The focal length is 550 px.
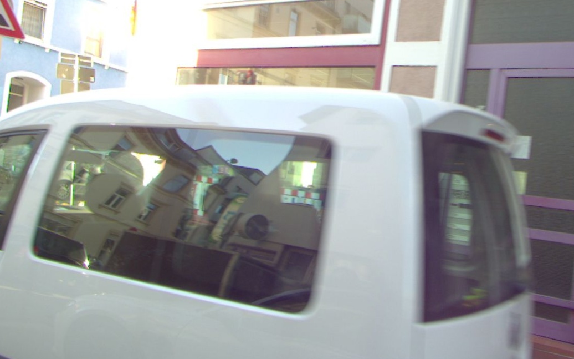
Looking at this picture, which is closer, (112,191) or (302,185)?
(302,185)

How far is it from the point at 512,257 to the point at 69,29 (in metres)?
23.2

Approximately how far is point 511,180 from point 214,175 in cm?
116

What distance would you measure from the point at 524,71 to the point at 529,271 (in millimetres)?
3632

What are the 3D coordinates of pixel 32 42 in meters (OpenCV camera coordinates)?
(-9.30, -4.83, 21.17)

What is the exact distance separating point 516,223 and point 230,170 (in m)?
1.09

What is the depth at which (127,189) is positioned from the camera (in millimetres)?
2420

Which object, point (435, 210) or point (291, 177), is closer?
point (435, 210)

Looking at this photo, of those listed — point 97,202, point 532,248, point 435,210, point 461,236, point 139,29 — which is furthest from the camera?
point 139,29

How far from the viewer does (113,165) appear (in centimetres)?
220

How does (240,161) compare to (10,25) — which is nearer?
(240,161)

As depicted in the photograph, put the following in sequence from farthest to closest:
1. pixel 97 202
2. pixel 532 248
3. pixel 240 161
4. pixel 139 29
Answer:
1. pixel 139 29
2. pixel 97 202
3. pixel 532 248
4. pixel 240 161

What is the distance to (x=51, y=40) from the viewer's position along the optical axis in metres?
21.9

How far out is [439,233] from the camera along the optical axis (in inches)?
60.4

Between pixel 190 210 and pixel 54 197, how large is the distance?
636 mm

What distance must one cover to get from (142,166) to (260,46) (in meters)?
5.14

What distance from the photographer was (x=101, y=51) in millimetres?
24106

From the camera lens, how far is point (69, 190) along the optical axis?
229 centimetres

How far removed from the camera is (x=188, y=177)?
6.23 feet

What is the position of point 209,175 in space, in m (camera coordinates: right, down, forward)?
(-0.28, -0.01, 1.99)

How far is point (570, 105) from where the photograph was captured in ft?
16.2

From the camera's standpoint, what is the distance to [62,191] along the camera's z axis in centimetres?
230

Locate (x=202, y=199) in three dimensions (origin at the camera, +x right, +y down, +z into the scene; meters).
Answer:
(-0.28, 0.07, 1.90)
